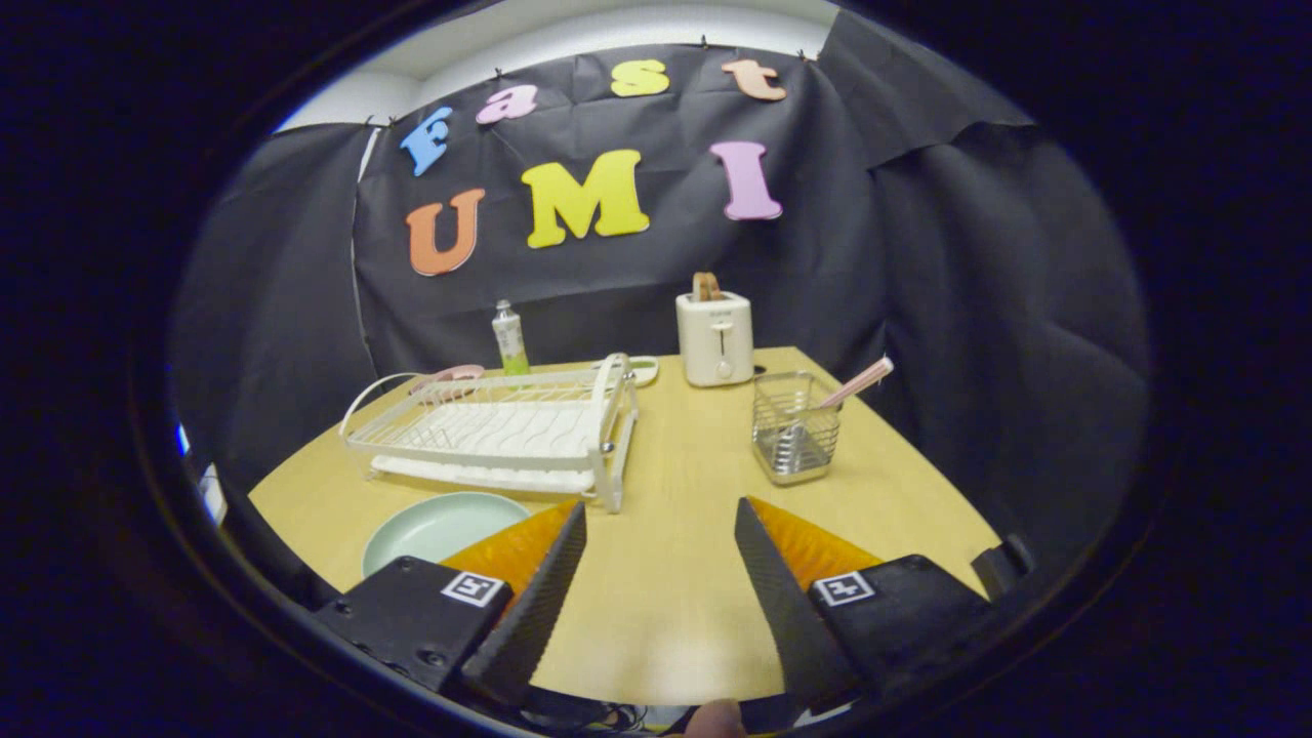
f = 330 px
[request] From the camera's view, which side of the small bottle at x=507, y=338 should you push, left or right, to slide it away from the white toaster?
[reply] right
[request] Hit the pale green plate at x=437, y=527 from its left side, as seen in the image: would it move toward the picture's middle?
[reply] yes
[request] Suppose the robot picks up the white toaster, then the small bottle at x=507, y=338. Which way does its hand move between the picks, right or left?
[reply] left
